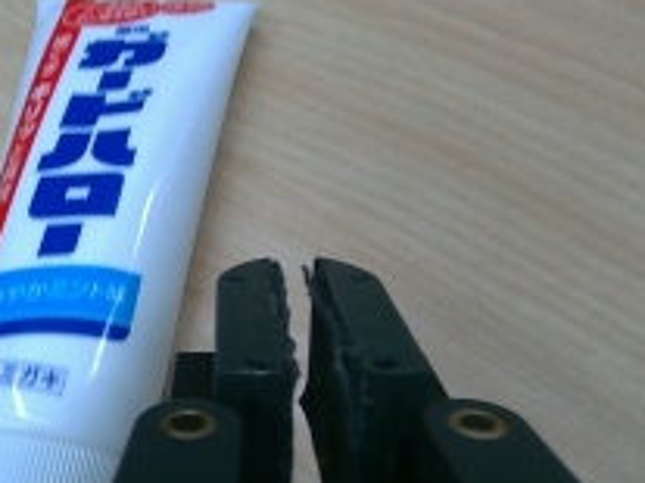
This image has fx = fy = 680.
Input: Compute the depth of the toothpaste tube at (x=51, y=244) in camera coordinates. Measure in cm.
Output: 12.7 centimetres
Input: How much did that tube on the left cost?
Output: I can't tell its price from the photo.
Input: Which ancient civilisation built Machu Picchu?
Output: The Inca
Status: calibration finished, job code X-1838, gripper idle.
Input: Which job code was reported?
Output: X-1838
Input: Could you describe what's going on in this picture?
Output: A black two-fingered gripper reaches in from the bottom of the view, over a light wood-grain surface. To its left lies a white toothpaste tube with large blue Japanese lettering and a red stripe. The rest of the surface in view is empty.
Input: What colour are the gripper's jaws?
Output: Black
